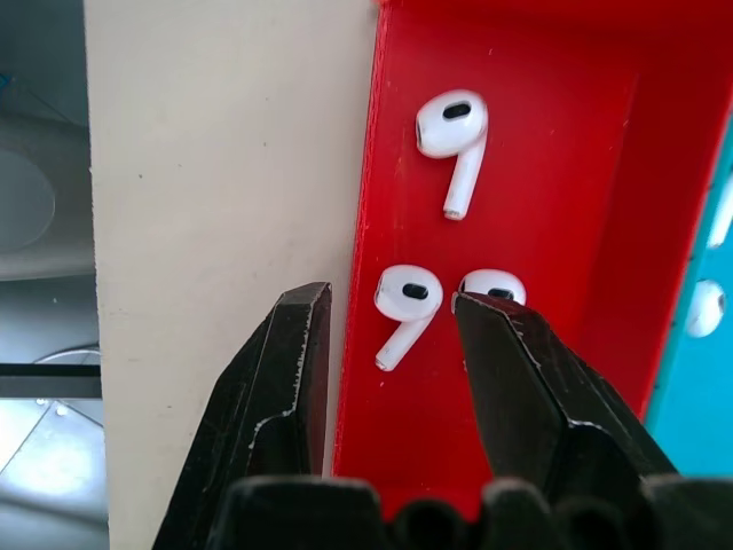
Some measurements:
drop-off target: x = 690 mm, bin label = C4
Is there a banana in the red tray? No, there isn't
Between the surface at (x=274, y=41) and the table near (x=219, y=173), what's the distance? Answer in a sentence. It's about 1.4 inches.
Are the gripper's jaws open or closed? Open
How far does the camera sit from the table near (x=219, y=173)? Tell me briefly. Roughly 4.6 inches from the viewpoint.
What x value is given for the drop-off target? 690 mm
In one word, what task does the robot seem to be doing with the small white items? Sorting
